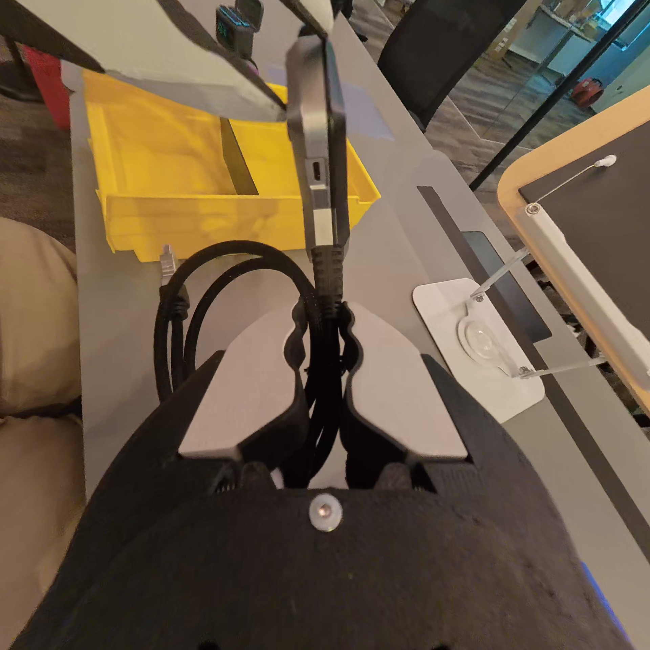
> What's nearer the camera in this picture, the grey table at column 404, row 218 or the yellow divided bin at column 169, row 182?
The yellow divided bin.
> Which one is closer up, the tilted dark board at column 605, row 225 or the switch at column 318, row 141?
The switch.
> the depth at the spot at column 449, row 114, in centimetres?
Approximately 278.6 centimetres.
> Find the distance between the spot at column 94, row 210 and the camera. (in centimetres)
Approximately 31.5 centimetres.
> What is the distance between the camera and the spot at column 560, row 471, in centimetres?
Approximately 37.3 centimetres.
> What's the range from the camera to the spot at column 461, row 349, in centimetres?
Approximately 41.0 centimetres.
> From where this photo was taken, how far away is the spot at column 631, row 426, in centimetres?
Approximately 46.8 centimetres.
